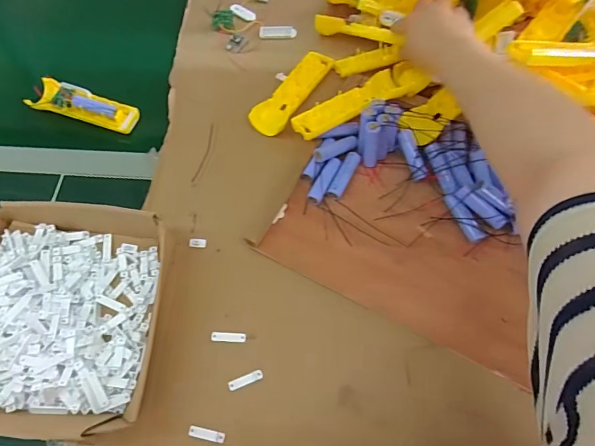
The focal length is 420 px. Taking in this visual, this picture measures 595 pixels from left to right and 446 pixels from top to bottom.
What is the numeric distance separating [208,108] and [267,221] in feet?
0.687

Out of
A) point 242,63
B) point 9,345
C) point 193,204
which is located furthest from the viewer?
point 242,63

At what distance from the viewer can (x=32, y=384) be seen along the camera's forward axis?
0.422m

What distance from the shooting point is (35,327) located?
17.72 inches

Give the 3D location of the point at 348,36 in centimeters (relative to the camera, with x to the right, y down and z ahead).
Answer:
(7.9, -29.3, 65.6)

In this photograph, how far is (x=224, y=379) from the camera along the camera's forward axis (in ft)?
1.491

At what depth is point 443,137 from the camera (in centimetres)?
54.8

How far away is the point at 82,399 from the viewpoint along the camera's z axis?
41.6cm

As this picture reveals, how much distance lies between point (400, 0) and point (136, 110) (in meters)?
0.428

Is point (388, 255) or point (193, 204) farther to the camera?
point (193, 204)

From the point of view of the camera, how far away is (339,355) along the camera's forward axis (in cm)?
45.6

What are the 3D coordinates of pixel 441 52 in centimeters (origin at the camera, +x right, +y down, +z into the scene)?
(16.6, -19.6, 48.1)

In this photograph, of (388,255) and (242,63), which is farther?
(242,63)

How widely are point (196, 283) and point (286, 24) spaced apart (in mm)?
452

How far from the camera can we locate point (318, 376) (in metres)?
0.451

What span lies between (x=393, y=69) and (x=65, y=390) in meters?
0.568

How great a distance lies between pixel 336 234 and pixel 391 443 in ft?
0.755

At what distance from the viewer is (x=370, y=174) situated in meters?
0.548

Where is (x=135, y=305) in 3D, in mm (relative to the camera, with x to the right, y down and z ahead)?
(-185, 94, 477)

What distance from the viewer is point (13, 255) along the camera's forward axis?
0.484m

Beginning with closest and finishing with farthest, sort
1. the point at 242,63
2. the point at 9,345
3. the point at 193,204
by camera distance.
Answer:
the point at 9,345 → the point at 193,204 → the point at 242,63

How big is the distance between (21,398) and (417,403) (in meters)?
0.404
